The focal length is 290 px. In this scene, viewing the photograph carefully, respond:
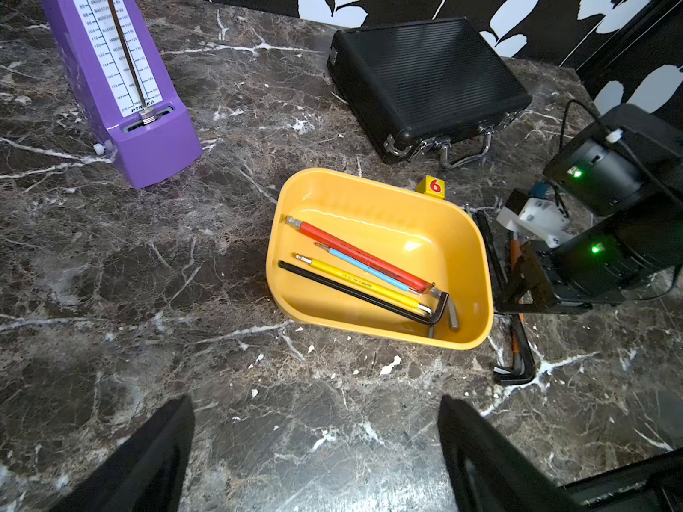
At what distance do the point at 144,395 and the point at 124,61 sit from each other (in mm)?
278

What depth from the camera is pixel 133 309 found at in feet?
0.89

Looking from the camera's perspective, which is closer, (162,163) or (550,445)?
(162,163)

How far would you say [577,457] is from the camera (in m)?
0.35

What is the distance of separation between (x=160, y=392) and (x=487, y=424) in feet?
0.91

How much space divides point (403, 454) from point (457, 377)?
0.10 meters

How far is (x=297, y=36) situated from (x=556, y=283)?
20.19 inches

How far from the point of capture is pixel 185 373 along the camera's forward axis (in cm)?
26.5

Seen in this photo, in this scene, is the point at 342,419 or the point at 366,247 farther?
the point at 366,247

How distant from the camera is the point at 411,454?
0.30 metres

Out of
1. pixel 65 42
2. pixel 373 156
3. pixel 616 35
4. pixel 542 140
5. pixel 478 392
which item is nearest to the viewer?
pixel 65 42

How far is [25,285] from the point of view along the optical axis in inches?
9.82

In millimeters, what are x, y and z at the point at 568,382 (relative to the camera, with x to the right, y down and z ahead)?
(284, 149, 388)

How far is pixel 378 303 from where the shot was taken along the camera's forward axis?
0.34 meters

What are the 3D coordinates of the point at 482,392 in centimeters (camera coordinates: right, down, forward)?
(16.1, 14.7, 34.8)

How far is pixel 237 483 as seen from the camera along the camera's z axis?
0.815ft

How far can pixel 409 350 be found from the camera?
0.34 meters

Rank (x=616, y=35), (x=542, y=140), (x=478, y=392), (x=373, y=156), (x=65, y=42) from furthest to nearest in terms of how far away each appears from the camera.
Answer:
1. (x=616, y=35)
2. (x=542, y=140)
3. (x=373, y=156)
4. (x=478, y=392)
5. (x=65, y=42)

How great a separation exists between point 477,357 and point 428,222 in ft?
0.54

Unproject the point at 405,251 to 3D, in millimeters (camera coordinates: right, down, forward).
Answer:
(81, -6, 383)

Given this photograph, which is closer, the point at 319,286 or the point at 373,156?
the point at 319,286

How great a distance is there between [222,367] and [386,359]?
17.4 centimetres

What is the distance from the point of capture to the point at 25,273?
0.25 meters
